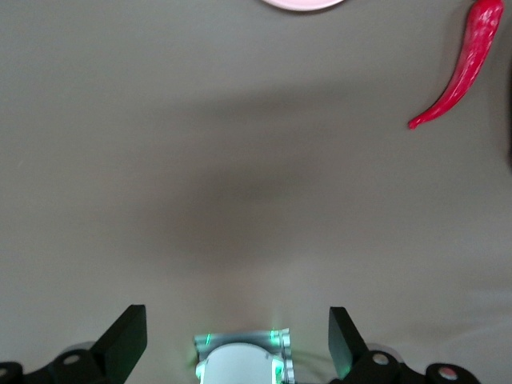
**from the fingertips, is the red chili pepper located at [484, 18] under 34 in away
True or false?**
true

